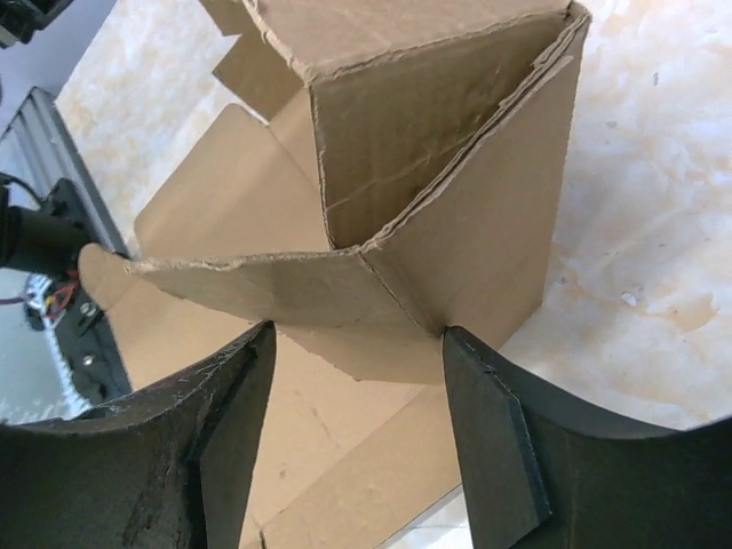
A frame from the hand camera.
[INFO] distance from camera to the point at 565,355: 23.3 cm
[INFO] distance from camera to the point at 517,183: 12.7 cm
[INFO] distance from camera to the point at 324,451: 29.3 cm
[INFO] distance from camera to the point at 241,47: 31.5 cm
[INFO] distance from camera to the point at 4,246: 39.5 cm
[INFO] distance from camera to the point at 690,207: 21.8 cm
